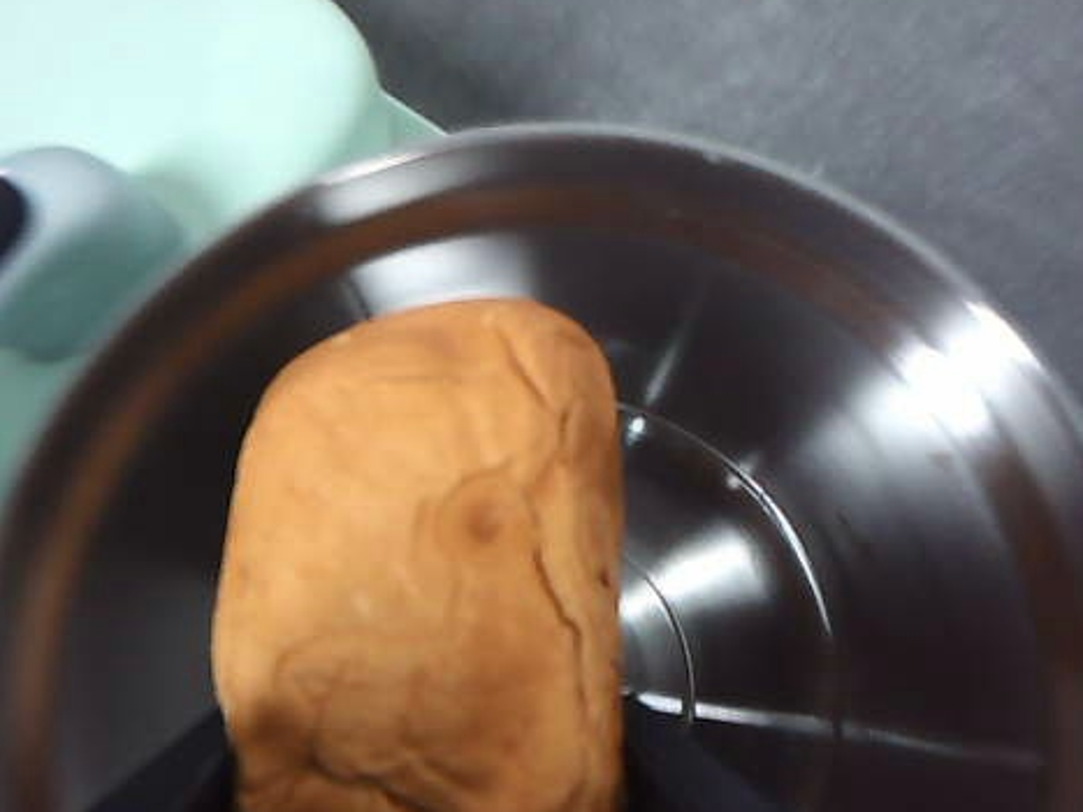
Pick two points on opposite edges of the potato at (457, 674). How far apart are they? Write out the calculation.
Physical size ≈ 4.1 cm
Endpoints: (214, 683), (618, 669)
Apparent size = √((618 - 214)² + (683 - 669)²) = 404 px
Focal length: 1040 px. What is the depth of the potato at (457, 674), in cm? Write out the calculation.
Depth = focal length × physical size / apparent size = 1040 × 4.1 / 404 = 10.6 cm
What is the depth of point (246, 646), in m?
0.104
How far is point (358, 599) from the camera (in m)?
0.102
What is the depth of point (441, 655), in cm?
9.9
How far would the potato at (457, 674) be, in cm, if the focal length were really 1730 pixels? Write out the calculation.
Depth = focal length × physical size / apparent size = 1730 × 4.1 / 404 = 17.6 cm
